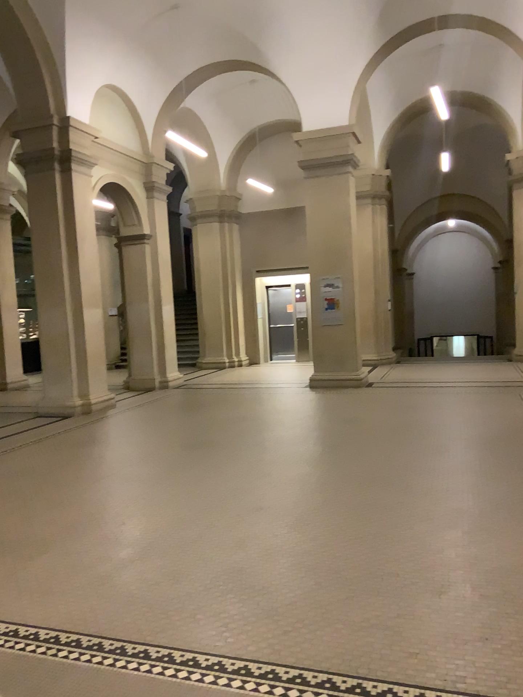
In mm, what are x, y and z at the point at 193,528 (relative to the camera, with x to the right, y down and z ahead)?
(-475, 1331, 4105)

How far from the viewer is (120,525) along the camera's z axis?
4219mm

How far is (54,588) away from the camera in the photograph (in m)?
3.34

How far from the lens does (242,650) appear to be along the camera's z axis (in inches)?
103

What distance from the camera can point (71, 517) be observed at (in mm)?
4430

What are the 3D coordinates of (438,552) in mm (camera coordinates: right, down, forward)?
(1083, 1288, 3512)

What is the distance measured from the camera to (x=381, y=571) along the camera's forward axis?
10.9ft

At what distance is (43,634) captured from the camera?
9.36 feet

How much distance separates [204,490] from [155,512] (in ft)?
1.84

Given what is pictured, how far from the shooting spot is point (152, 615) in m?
2.97

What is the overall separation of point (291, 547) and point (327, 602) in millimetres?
714

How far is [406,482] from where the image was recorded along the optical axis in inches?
190

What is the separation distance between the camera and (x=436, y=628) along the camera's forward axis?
272 cm

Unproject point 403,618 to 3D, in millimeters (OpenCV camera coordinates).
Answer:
(699, 1356, 2826)
